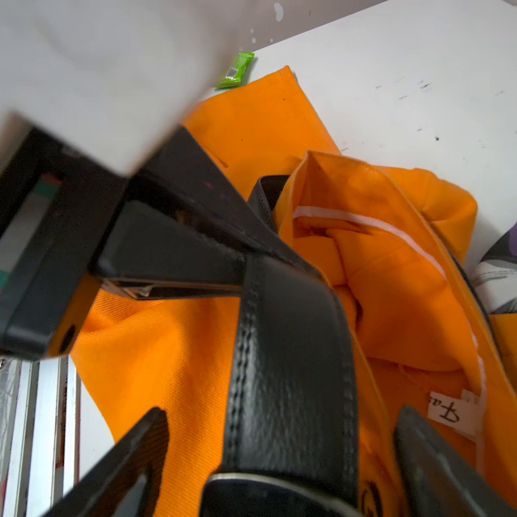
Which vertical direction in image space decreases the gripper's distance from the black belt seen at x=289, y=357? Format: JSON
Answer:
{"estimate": "up"}
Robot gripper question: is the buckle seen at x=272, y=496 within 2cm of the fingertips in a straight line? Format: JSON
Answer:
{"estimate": false}
